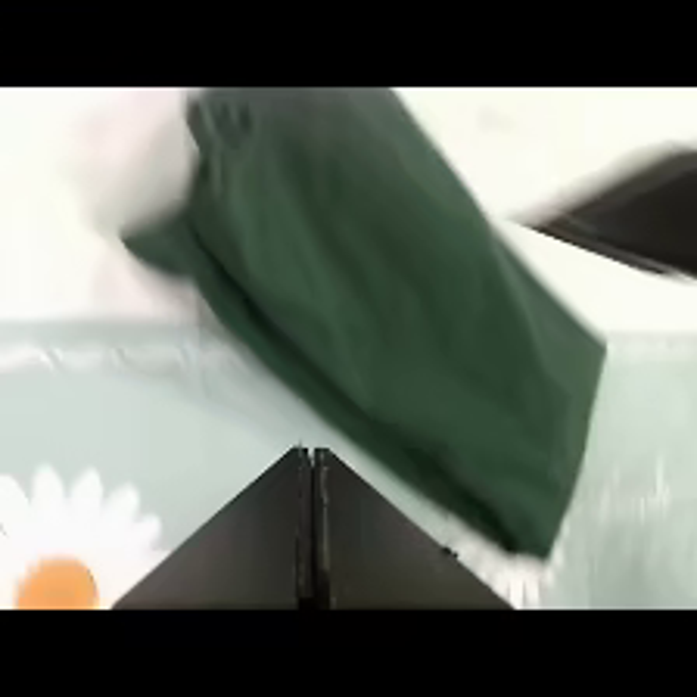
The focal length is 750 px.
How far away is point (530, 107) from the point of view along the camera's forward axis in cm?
57.3

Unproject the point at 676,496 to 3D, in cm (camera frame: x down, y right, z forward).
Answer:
(11.5, 29.7, 63.2)

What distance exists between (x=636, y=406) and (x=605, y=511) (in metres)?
0.096

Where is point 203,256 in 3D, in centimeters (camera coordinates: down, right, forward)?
(-5.7, -6.7, 41.3)

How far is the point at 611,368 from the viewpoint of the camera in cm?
60.1

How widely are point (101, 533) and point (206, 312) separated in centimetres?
12.9

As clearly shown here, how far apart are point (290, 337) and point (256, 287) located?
3.6 centimetres

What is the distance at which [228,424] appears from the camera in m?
0.414

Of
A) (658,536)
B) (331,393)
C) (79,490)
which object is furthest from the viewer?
(658,536)

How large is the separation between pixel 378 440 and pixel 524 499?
4.92 inches

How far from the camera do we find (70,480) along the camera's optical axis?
1.197ft

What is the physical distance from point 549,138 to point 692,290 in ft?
0.695

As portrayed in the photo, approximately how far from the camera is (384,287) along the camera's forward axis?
46.3cm

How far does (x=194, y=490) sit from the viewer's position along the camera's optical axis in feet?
1.310

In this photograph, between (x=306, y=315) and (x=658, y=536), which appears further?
(x=658, y=536)

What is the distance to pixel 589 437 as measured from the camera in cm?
57.8

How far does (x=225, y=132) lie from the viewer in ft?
1.363

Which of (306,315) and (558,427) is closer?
(306,315)

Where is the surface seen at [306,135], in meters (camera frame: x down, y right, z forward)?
(-0.131, -0.011, 0.434)

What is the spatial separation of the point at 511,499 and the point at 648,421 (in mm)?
185

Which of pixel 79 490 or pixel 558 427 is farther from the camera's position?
pixel 558 427

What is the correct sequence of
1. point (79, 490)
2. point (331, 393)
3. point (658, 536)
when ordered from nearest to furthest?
point (79, 490)
point (331, 393)
point (658, 536)

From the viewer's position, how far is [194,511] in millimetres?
398
